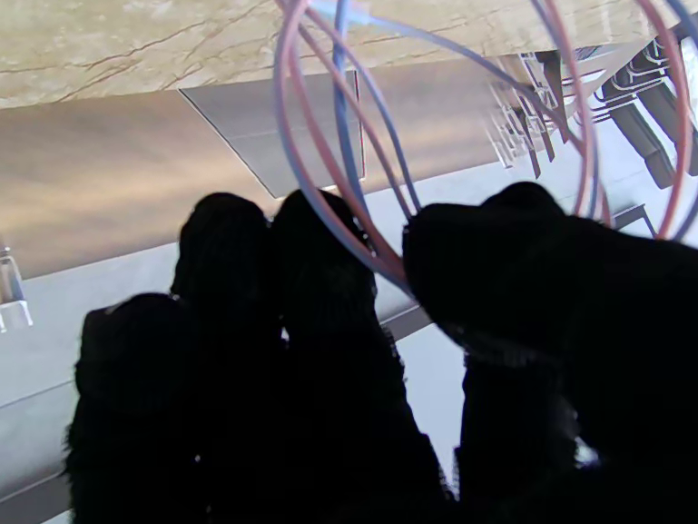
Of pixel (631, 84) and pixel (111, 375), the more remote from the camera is pixel (631, 84).
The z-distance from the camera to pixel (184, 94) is 0.479 meters.
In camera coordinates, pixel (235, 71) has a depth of 0.452 meters.
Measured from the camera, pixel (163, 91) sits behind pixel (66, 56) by 0.110 meters.
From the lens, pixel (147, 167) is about 0.467 meters away.
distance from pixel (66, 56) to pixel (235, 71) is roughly 0.142 meters
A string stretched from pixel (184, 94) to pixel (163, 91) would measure 0.022 meters.
